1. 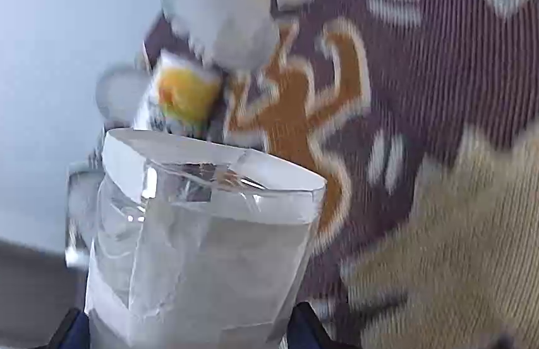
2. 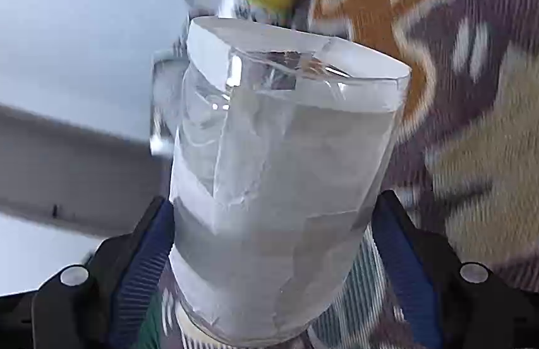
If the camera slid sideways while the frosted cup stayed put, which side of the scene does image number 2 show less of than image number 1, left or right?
Right.
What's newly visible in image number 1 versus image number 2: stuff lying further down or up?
Up.
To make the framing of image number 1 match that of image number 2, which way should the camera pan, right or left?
Left.
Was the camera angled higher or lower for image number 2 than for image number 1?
Lower.
